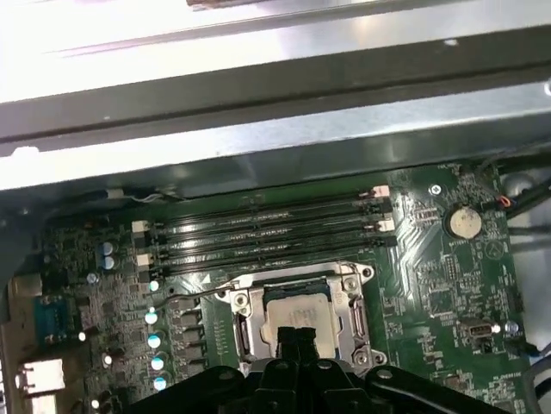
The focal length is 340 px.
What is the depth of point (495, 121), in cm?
7.5
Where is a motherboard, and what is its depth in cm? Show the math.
Position in the image: (164, 292)
Edge pixels: (41, 287), (517, 289)
Size in pixels = sqrt((517 - 41)^2 + (289 - 287)^2) = 476 px
True size ≈ 29.5 cm
Depth = focal length * true size / size in pixels = 340 * 29.5 / 476 = 21.1 cm
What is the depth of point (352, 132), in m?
0.073
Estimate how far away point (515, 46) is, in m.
0.073
